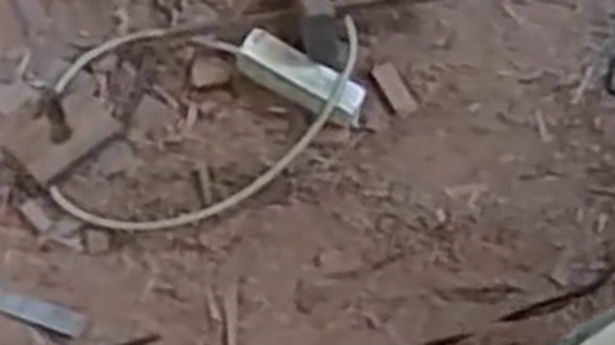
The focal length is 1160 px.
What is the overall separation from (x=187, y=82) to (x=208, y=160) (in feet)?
0.344

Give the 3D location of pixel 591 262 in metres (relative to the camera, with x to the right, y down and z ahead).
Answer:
(0.334, 0.106, 1.349)

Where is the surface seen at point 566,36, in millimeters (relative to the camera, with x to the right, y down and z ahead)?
(332, -175, 1478)

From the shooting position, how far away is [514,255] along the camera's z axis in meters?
1.361

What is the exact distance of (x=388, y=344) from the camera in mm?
1328

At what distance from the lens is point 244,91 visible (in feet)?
4.674

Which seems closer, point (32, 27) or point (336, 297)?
point (336, 297)

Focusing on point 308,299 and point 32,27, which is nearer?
point 308,299

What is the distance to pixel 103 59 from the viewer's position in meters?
1.459

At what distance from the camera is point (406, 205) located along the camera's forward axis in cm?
139.4

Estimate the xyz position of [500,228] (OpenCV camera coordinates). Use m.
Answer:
(0.230, 0.067, 1.376)

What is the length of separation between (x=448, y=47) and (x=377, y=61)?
0.312 ft

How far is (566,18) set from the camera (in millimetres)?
1485

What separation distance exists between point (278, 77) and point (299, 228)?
18.4 cm

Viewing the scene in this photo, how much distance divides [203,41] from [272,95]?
11.0cm

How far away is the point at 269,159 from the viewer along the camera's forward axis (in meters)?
1.392

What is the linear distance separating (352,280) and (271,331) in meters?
0.112

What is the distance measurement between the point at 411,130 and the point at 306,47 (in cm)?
16.3

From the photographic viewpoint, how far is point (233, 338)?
1.335 m

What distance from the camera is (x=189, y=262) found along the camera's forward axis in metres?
1.370
